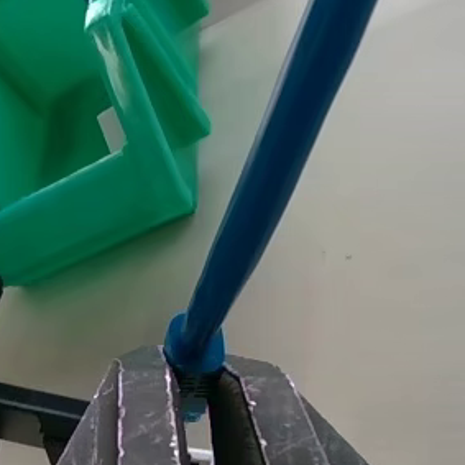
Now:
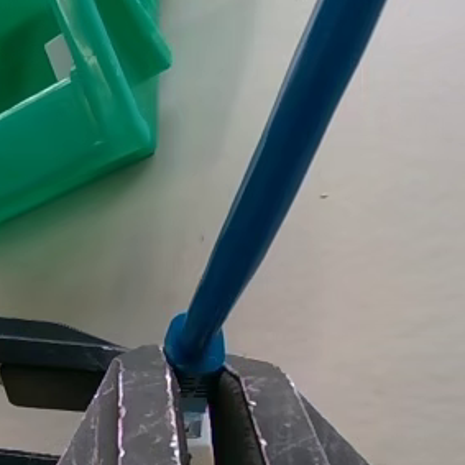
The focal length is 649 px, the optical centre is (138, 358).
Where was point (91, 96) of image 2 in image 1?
[138, 162]
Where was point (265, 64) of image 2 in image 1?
hidden
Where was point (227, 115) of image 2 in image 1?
hidden
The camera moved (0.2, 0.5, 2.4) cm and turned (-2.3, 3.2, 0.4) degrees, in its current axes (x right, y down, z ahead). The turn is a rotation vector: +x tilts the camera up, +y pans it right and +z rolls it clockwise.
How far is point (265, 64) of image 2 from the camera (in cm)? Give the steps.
Same point in image 1: hidden, so can't triangulate
Depth by eye ≈ 21.9 cm
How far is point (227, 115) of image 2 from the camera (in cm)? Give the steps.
Same point in image 1: hidden, so can't triangulate
Depth by eye ≈ 21.8 cm
